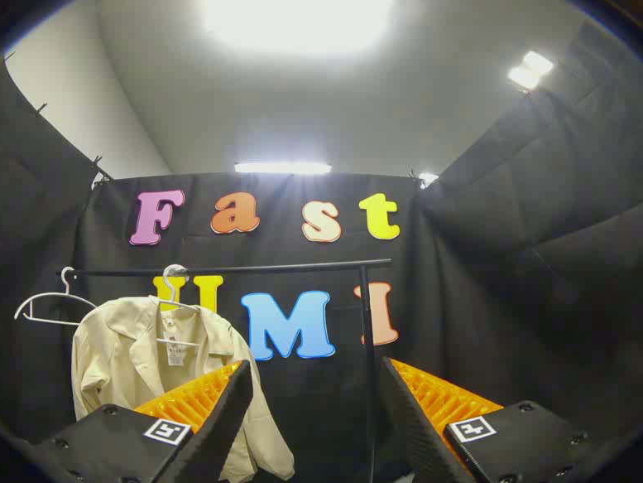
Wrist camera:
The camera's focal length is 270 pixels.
**What's the camera depth reading for the rail located at x=247, y=269? Measure in meters. Round it.**
About 0.5 m

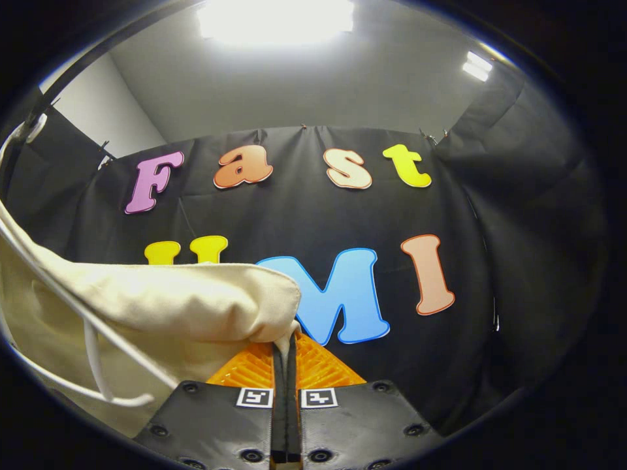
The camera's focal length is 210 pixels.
**What's the camera depth reading for the shirt located at x=160, y=307? Measure in meters. Round it.**
About 0.1 m

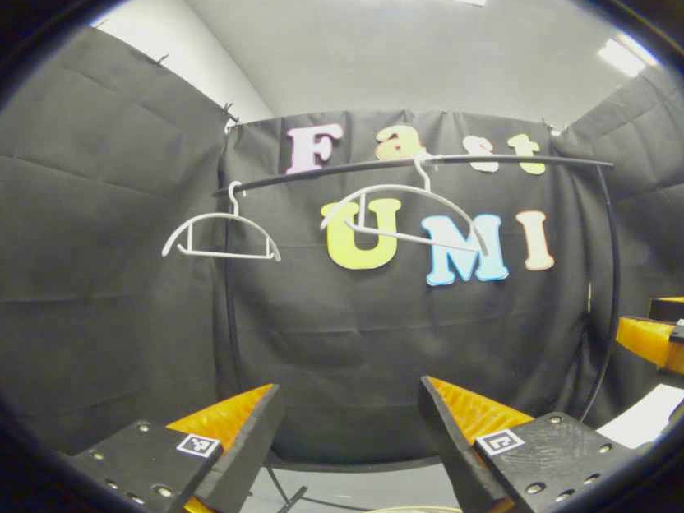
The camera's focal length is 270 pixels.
**What's the camera depth reading for point x=333, y=88? Measure in meters. Round it.**
About 2.2 m

